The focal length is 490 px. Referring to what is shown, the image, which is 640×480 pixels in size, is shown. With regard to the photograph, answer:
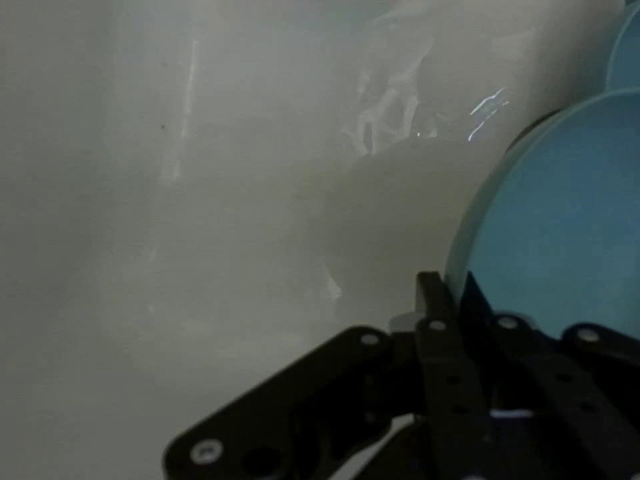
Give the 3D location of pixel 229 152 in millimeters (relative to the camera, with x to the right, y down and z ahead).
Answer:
(-45, -44, 249)

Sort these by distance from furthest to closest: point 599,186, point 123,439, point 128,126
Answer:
point 123,439 → point 128,126 → point 599,186

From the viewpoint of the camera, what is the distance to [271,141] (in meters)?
0.251

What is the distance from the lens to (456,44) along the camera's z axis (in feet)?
0.839

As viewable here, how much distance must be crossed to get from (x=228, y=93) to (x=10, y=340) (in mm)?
160

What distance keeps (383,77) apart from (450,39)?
0.139ft

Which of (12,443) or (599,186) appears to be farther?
(12,443)

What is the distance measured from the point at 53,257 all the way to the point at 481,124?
0.230m

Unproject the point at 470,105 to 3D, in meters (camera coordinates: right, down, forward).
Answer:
(0.082, -0.074, 0.263)

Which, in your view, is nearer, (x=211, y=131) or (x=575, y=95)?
(x=211, y=131)

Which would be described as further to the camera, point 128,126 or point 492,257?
point 128,126

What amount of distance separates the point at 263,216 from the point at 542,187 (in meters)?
0.139

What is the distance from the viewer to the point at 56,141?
23.8 cm

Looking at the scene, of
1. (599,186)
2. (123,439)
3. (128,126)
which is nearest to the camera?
(599,186)

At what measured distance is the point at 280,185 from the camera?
25.6 cm

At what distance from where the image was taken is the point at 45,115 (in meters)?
0.236

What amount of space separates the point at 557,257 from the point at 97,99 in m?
0.215

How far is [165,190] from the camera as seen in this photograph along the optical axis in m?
0.249

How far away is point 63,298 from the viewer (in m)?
0.251

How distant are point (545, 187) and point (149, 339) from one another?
203mm

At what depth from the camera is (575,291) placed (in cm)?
19.1

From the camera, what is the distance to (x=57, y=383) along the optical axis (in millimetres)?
258

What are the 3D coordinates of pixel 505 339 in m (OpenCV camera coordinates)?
(0.045, 0.024, 0.116)
